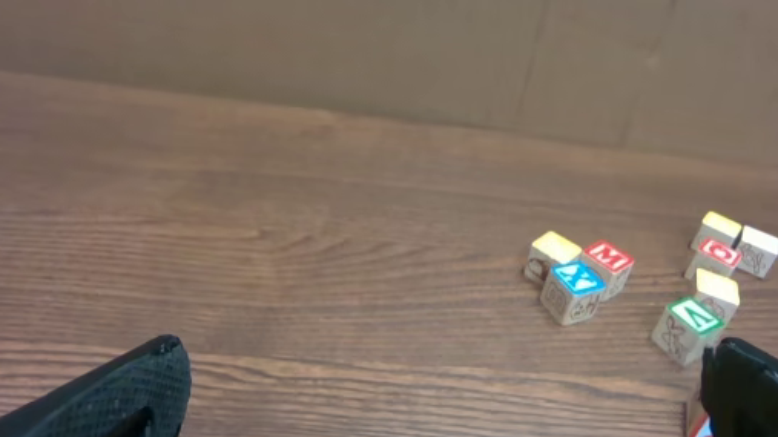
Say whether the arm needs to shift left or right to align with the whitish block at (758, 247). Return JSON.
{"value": "right"}

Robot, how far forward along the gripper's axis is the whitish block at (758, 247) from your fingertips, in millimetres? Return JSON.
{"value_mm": 295}

